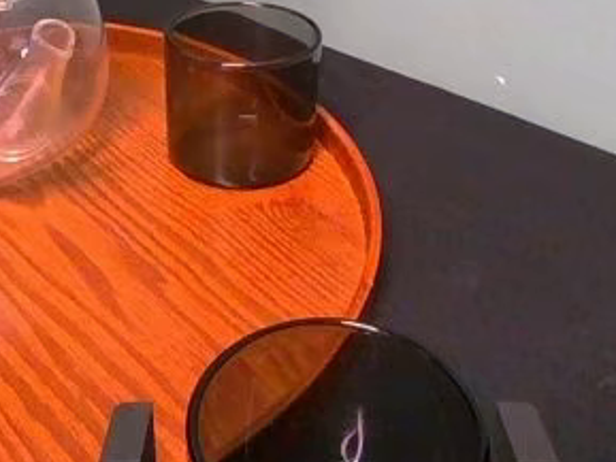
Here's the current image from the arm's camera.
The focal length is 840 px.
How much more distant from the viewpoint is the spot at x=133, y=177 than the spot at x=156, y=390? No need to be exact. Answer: 10 cm.
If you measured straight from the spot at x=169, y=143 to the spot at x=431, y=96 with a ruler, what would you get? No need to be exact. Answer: 15 cm.
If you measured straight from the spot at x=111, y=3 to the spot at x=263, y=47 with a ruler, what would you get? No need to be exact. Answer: 21 cm.
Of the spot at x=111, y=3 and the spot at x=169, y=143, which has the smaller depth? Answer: The spot at x=169, y=143.
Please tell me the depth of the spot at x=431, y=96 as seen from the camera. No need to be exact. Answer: 45 cm.
